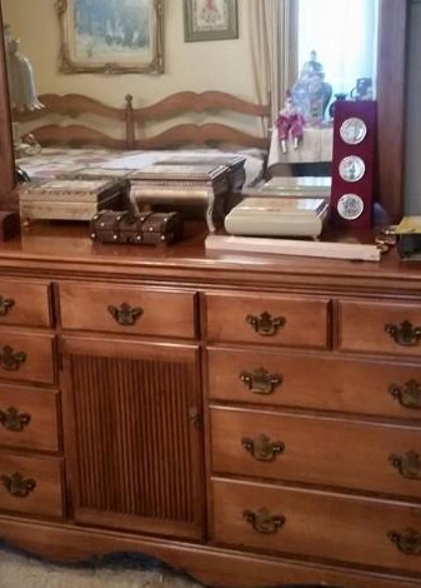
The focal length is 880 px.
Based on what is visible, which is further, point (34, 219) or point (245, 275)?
point (34, 219)

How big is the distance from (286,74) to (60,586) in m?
1.50

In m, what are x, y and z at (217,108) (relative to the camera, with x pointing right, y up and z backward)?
(0.02, 0.51, -2.41)

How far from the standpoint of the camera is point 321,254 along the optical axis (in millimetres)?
2048

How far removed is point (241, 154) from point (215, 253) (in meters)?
0.43

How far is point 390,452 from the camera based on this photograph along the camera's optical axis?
81.4 inches

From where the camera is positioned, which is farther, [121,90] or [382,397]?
[121,90]

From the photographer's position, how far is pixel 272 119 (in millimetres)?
2382

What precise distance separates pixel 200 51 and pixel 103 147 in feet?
1.31

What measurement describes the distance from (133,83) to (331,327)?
0.95m

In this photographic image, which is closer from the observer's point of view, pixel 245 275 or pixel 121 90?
pixel 245 275

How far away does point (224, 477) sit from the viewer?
2.22 m

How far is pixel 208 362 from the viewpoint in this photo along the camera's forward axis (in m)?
2.15

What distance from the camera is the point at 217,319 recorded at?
211cm

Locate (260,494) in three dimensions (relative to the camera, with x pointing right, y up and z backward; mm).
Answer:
(123, -494, -2202)

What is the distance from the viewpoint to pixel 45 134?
259 cm

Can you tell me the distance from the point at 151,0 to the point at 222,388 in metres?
1.09

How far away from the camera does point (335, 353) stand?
205cm

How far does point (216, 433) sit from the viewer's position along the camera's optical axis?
86.4 inches

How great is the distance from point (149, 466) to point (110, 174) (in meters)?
0.83

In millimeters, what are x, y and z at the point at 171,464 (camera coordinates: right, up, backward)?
(-99, -434, -2259)
